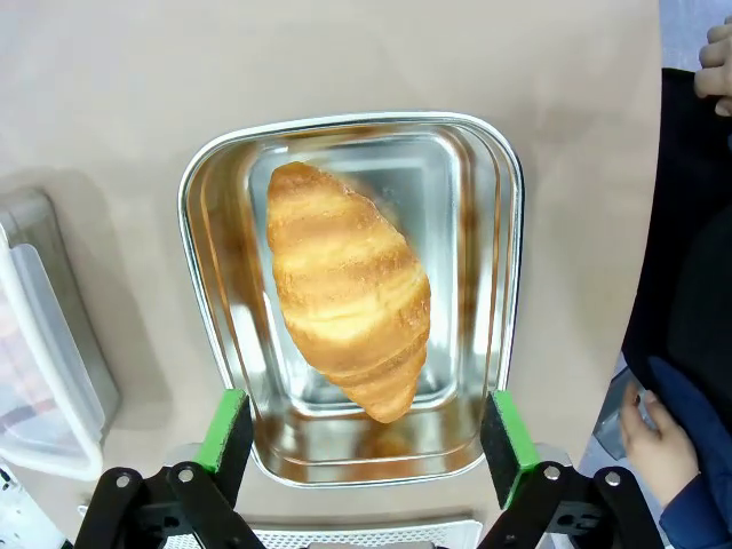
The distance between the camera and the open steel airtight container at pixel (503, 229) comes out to 0.157 m.
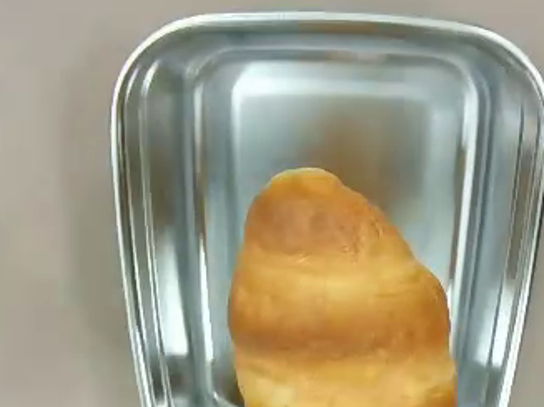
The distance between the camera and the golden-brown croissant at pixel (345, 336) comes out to 0.105 m.
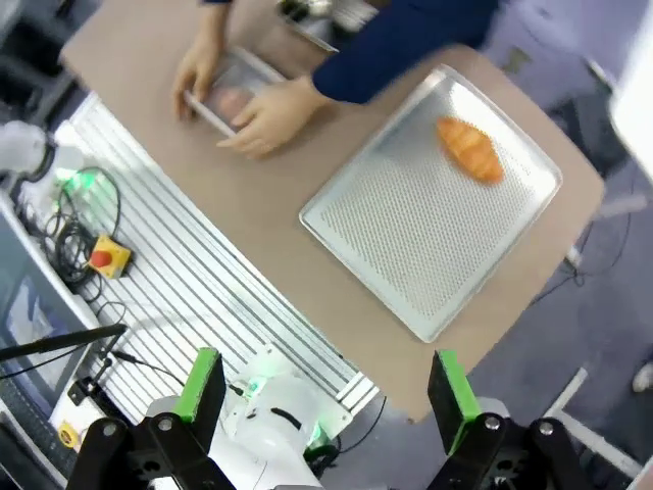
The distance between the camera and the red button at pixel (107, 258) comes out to 0.705 m.
